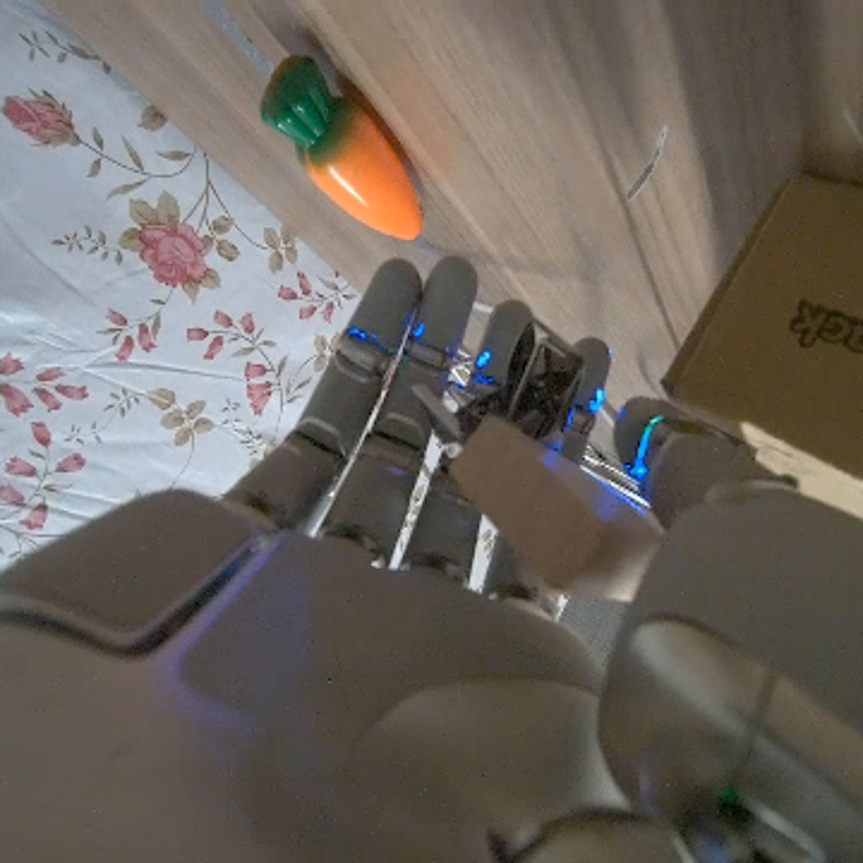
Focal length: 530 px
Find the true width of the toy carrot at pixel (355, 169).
3.7 centimetres
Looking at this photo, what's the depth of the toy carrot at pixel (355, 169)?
24.2 centimetres
